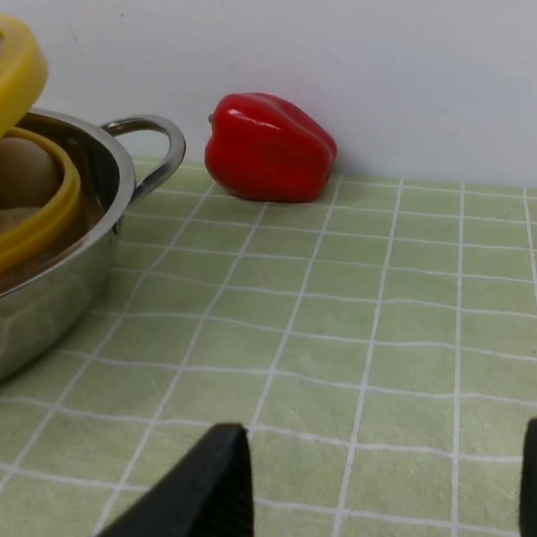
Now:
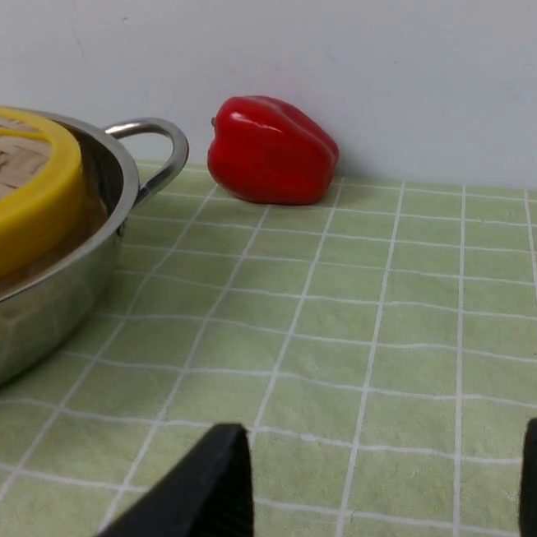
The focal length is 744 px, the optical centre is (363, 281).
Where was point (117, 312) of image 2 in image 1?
[113, 310]
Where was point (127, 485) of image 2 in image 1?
[124, 484]
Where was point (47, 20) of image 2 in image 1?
[43, 16]
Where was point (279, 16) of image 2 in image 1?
[276, 12]
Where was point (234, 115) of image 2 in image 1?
[232, 112]
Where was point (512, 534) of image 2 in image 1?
[511, 534]
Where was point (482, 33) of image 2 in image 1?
[480, 29]
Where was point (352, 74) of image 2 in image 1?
[350, 71]
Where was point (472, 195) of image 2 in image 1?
[471, 192]
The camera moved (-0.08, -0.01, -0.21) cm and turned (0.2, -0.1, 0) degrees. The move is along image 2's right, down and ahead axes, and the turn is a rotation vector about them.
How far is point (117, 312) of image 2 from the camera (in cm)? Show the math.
In image 1: (113, 310)
Lens distortion: small
Corrected for the turn = (113, 310) rotated by (-0.2, 0.1, 0) degrees = (114, 313)
Parallax in x = 114 - 117 = -3 px, too small to triangulate
Depth ≈ 41.7 cm
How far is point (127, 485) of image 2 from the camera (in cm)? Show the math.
In image 1: (124, 484)
Lens distortion: small
Corrected for the turn = (124, 484) rotated by (-0.2, 0.1, 0) degrees = (125, 487)
Parallax in x = 125 - 127 = -2 px, too small to triangulate
Depth ≈ 30.6 cm
